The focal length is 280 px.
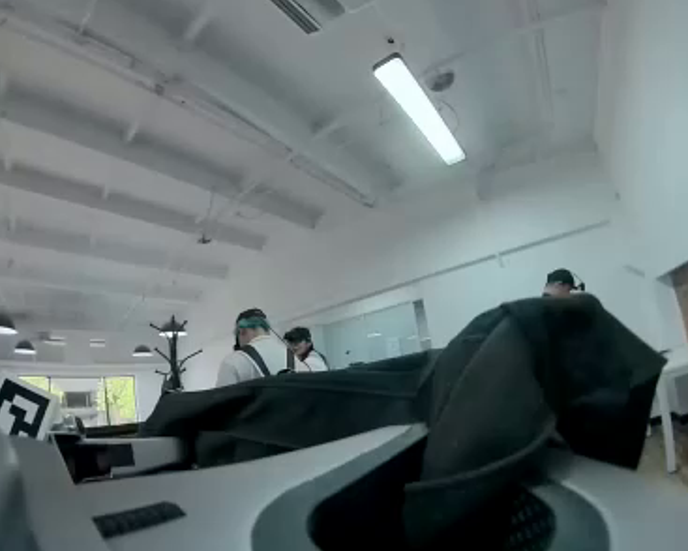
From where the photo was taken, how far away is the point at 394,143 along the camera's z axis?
2.847m

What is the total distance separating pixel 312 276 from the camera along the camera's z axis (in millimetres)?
4451

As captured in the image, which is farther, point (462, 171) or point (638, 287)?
point (462, 171)

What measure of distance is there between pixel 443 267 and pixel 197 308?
21.249ft

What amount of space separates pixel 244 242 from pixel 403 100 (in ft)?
12.983

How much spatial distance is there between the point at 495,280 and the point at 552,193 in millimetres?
1095

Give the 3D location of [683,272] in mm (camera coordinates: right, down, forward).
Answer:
(2484, -75, 1149)

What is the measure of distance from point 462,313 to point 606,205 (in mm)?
1886

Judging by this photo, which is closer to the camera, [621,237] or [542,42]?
[542,42]

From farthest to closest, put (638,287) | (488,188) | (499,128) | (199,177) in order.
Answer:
(199,177) > (488,188) > (499,128) > (638,287)

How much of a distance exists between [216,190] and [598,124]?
4181 millimetres

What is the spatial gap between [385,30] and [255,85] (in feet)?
3.765

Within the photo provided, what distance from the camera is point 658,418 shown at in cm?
127.8

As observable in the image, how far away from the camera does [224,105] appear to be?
90.62 inches

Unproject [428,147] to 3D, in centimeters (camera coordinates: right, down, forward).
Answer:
(83.6, -139.7, 282.9)

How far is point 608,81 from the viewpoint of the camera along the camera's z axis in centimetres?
127.5

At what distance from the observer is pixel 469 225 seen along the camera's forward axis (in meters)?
2.886

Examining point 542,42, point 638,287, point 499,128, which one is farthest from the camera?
point 499,128

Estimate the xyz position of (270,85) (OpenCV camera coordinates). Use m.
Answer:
(-0.693, -1.581, 2.267)

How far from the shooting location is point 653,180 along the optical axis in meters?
1.144

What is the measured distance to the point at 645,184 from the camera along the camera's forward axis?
1.267 meters

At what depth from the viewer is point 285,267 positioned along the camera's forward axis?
16.203 ft

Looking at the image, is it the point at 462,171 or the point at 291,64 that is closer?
the point at 291,64
